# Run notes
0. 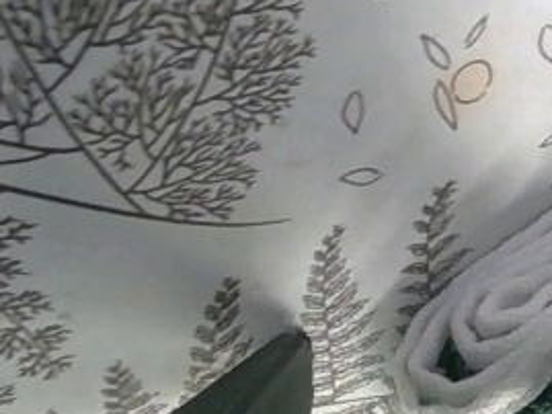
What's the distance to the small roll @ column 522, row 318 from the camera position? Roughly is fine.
Around 15 centimeters.
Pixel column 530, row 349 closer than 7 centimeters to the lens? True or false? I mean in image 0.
False
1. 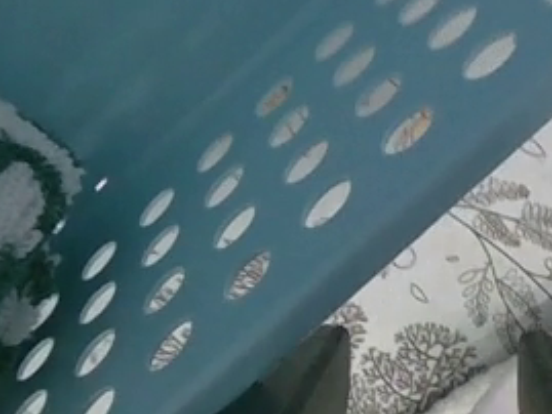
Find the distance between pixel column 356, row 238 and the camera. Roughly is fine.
Its depth is about 11 centimeters.
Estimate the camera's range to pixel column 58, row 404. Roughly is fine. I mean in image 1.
That's 14 centimeters.
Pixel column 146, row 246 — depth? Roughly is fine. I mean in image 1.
Pixel column 146, row 246 sits about 15 centimeters away.
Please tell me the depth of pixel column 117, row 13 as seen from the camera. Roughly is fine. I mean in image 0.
I'd say 10 centimeters.
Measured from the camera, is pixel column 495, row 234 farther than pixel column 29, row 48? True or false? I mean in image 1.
True
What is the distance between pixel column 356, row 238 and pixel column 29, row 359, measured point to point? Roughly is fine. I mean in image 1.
It comes to 7 centimeters.
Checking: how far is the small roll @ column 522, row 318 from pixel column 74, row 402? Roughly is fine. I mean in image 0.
Approximately 7 centimeters.
